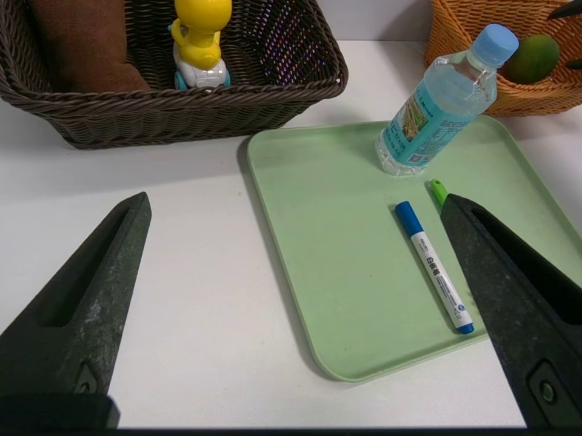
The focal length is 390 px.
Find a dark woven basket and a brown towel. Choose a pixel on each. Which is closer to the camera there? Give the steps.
Dark woven basket: at (282, 58), depth ≈ 45.4 cm
Brown towel: at (80, 23), depth ≈ 33.5 cm
Depths: 33.5 < 45.4
Closer to the camera: brown towel
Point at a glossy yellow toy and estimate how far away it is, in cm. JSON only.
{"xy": [196, 50], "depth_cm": 39.5}
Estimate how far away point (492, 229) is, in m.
0.101
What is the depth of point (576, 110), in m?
0.624
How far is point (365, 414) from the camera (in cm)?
32.5
